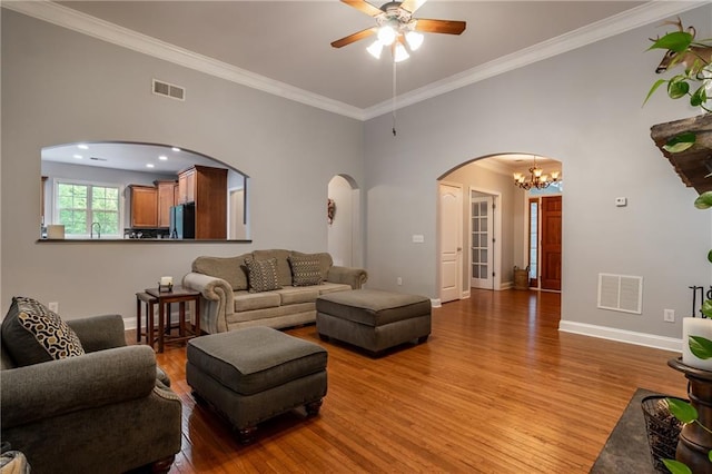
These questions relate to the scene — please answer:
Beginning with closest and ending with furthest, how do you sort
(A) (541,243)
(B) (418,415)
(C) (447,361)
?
(B) (418,415)
(C) (447,361)
(A) (541,243)

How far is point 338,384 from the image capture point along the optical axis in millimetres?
2869

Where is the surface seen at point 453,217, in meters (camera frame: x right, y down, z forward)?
(1.89, -0.38, 6.66)

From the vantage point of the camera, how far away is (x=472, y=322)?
4.95 meters

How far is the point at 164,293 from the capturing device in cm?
371

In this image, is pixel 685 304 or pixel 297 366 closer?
pixel 297 366

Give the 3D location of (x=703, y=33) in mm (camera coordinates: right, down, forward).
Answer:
(3506, -2047, 3467)

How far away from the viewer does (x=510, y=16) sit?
3.78 meters

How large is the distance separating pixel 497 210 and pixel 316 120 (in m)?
4.75

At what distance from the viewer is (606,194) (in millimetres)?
4031

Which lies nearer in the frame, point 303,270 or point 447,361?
point 447,361

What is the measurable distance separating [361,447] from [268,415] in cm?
59

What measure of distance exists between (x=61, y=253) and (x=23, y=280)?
0.42 metres

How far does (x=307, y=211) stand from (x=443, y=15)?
11.5 ft

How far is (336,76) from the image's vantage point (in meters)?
5.27

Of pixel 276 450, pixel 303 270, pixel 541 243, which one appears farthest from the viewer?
pixel 541 243

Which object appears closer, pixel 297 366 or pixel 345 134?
pixel 297 366

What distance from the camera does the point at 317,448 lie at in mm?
1994

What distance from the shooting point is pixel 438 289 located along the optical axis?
5906 millimetres

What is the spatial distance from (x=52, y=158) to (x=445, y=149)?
8.50 m

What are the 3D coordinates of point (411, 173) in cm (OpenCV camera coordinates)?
(98, -114, 611)

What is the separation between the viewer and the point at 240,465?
184 centimetres

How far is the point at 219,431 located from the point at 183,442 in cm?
21
